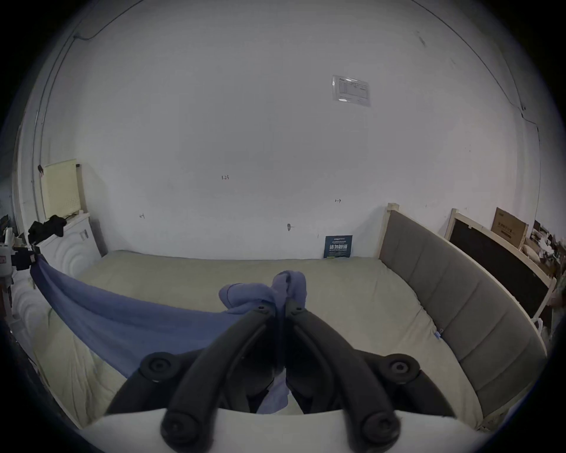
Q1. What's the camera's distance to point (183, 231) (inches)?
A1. approx. 35.4 inches

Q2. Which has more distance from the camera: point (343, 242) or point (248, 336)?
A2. point (343, 242)

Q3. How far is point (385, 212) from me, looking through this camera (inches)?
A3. approx. 35.8 inches

